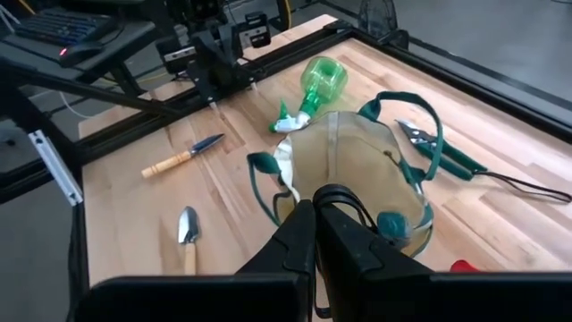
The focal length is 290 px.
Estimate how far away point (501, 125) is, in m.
0.495
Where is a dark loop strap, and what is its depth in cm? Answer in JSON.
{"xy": [557, 195], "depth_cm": 39.5}
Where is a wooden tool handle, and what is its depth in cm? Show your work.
Pixel: (175, 160)
Edge pixels: (143, 175), (189, 154)
Size in pixels = sqrt((189 - 143)^2 + (175 - 154)^2) = 51 px
Physical size: about 9.2 cm
Distance from the camera = focal length * physical size / size in pixels = 290 * 9.2 / 51 = 52.3 cm
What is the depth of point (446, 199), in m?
0.424
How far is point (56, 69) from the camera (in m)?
0.809
